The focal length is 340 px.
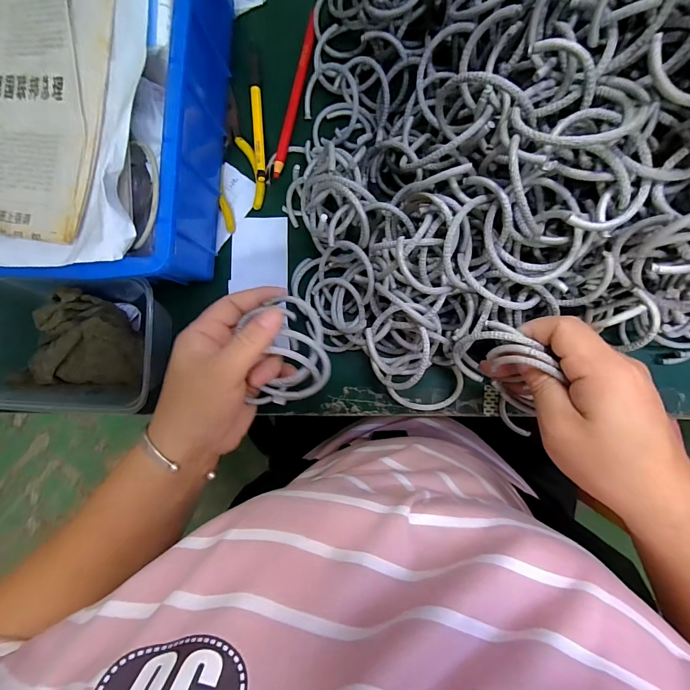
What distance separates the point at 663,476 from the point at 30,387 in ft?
1.462

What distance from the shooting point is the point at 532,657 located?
140 mm

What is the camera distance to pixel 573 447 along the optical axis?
18.6 cm

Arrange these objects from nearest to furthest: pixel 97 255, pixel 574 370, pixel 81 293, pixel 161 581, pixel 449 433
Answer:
pixel 161 581 → pixel 574 370 → pixel 97 255 → pixel 81 293 → pixel 449 433

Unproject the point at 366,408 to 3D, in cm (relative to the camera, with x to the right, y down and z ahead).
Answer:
(2.0, 5.8, 31.4)

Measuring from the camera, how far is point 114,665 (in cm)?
13.5

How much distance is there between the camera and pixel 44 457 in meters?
1.219

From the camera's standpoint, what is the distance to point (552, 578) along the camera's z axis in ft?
0.557

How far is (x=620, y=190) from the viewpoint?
7.67 inches

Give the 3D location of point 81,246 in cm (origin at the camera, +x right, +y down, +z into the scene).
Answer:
(-17.9, -6.7, 23.5)

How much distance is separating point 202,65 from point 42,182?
0.491 feet

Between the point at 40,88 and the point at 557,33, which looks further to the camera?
the point at 40,88

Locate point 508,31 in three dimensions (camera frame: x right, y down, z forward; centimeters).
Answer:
(9.8, -18.8, 20.6)

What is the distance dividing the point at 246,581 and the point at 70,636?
3.37 inches

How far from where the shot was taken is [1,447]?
48.48 inches

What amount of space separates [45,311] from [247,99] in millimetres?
258

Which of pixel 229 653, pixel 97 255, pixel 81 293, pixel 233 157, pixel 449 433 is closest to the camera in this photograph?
pixel 229 653

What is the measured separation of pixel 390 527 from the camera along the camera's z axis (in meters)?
0.189

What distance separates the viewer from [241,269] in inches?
12.76

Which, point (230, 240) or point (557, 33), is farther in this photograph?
point (230, 240)

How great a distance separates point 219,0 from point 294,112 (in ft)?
0.328

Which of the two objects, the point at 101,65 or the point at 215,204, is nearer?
the point at 101,65

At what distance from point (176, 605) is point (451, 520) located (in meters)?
0.144
